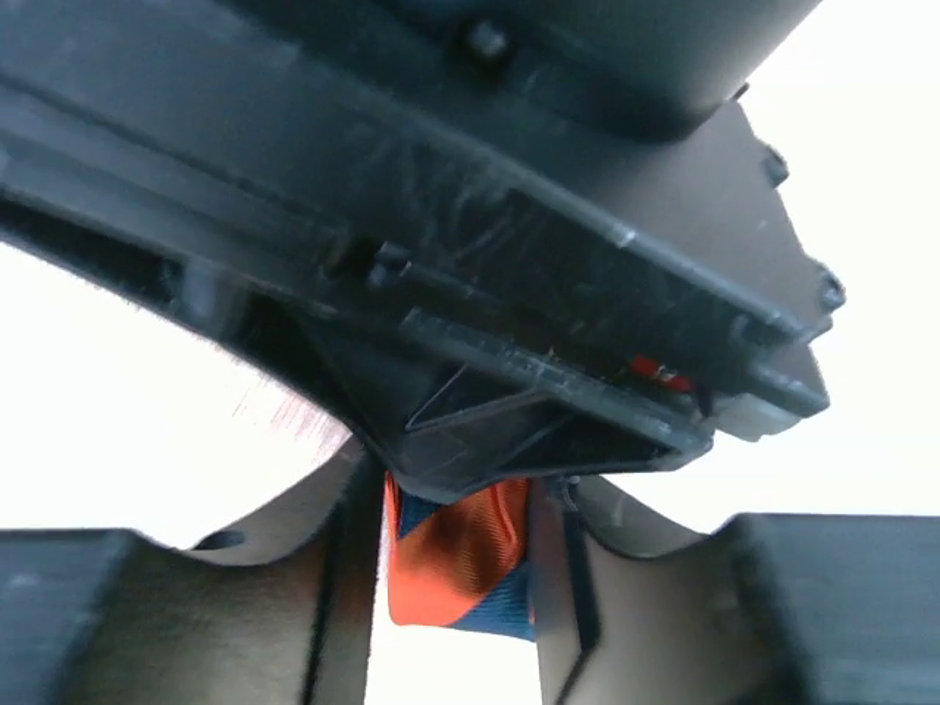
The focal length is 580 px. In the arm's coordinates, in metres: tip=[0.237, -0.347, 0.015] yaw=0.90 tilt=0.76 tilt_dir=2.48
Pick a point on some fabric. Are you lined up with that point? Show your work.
Fabric: at (458, 572)
Going straight down, the gripper lands at: (458, 426)
Offset right in the image ≈ 0.001 m
Offset up in the image ≈ -0.025 m
Image right, in the arm's axes = (cos(yaw), sin(yaw)) = (cos(0.90), sin(0.90)) = (0.622, 0.783)
Image up, in the arm's axes = (-sin(yaw), cos(yaw)) = (-0.783, 0.622)
Move = offset right * image right + offset up * image up = 0.001 * (0.622, 0.783) + (-0.025) * (-0.783, 0.622) = (0.020, -0.015) m
Target = tip + move = (0.237, -0.347) + (0.020, -0.015) = (0.257, -0.362) m
Distance to move = sqrt(0.020^2 + (-0.015)^2) = 0.025 m
Lined up (within 0.02 m)? 0.025 >= 0.02, so no
